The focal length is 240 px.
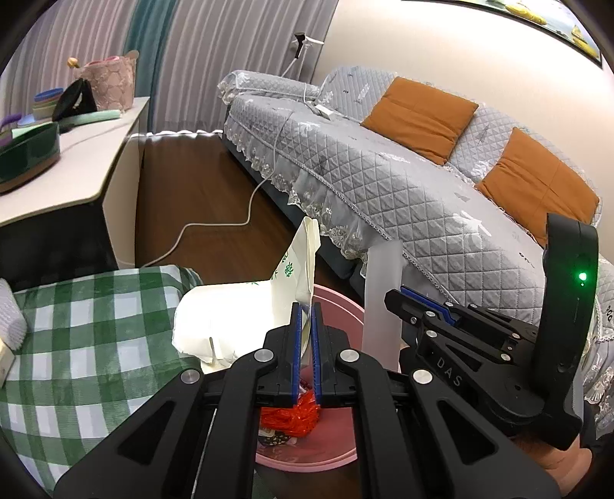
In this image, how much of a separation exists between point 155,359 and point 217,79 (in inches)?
82.67

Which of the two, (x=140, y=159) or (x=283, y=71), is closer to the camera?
(x=140, y=159)

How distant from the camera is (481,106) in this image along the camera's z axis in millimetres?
726

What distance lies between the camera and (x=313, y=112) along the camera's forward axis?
1046mm

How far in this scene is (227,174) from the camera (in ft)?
3.893

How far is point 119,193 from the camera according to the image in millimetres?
270

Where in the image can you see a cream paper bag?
[246,307]

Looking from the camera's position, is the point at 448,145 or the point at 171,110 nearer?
the point at 448,145

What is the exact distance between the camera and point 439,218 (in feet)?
1.350

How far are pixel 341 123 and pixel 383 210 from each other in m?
0.660

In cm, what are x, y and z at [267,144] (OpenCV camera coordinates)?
(-16.5, -43.5, 89.9)

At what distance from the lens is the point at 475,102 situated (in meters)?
0.762

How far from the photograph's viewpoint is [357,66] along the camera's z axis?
1256 millimetres

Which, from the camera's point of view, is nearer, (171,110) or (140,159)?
(140,159)

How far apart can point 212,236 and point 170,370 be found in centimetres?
66.1

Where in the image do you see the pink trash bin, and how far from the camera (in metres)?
(338, 303), 0.334 metres

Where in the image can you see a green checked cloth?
(88, 338)

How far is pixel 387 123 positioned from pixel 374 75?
529mm

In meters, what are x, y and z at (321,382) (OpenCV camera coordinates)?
(0.004, 0.042, 0.067)

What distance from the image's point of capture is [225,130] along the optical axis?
1.330m
